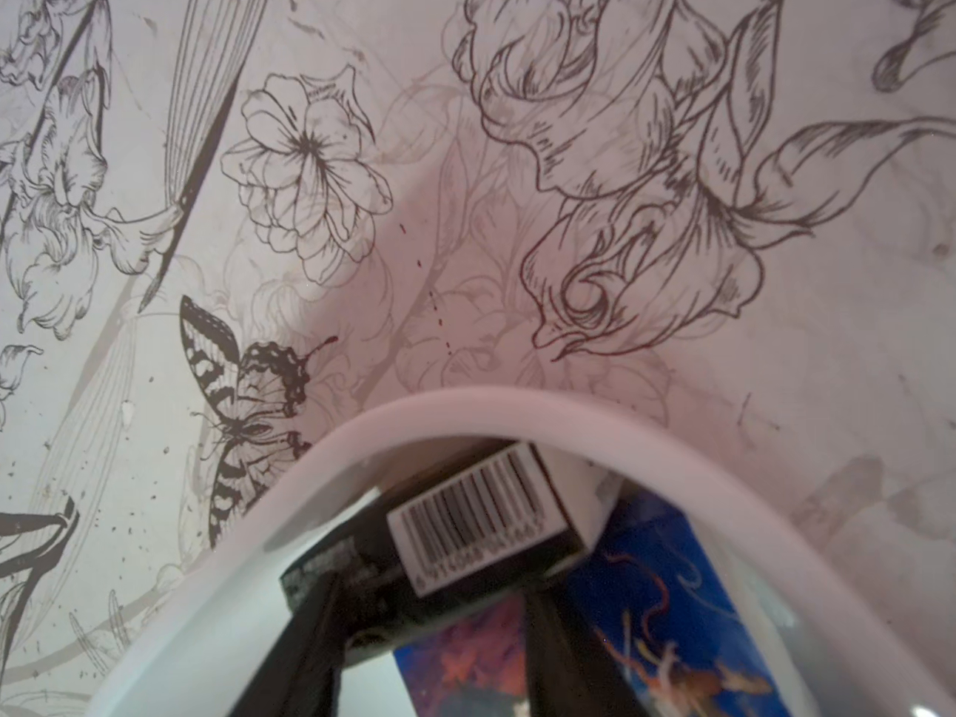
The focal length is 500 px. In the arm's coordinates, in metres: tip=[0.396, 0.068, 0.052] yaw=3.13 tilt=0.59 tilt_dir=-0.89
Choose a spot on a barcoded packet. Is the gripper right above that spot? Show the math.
Barcoded packet: at (476, 519)
Spot straight below the gripper: (438, 599)
Gap right in the picture ≈ 0.009 m
Gap up in the picture ≈ 0.017 m
Picture right, in the arm's axes = (cos(yaw), sin(yaw)) = (cos(3.13), sin(3.13)) = (-1.000, 0.012)
Picture up, in the arm's axes = (-sin(yaw), cos(yaw)) = (-0.012, -1.000)
Move = gap right · picture right + gap up · picture up = 0.009 · (-1.000, 0.012) + 0.017 · (-0.012, -1.000) = (-0.009, -0.017) m
Goal = tip + move = (0.396, 0.068) + (-0.009, -0.017) = (0.387, 0.051) m
Length of the move = √((-0.009)² + (-0.017)²) = 0.019 m
Lined up (within 0.02 m)? 0.019 < 0.02, so yes
